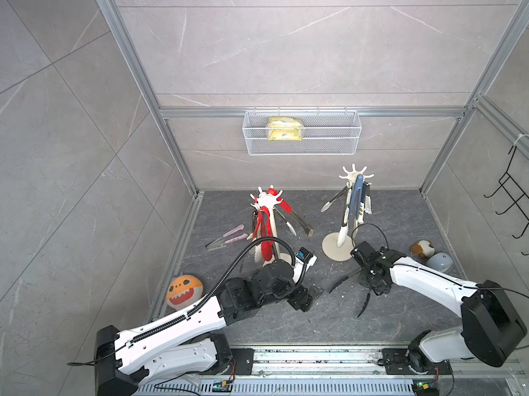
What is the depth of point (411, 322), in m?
0.833
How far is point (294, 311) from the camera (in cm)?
85.4
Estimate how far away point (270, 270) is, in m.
0.508
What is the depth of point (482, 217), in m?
0.902
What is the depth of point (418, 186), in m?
1.276
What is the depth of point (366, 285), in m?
0.783
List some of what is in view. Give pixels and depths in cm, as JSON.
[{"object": "red handled steel tongs", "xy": [288, 210], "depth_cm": 75.0}]
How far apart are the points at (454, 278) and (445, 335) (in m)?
0.161
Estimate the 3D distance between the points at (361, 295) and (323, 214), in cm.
40.3
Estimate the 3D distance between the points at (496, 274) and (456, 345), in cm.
48.5
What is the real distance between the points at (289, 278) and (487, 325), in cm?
37.0
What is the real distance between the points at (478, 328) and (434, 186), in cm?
93.8
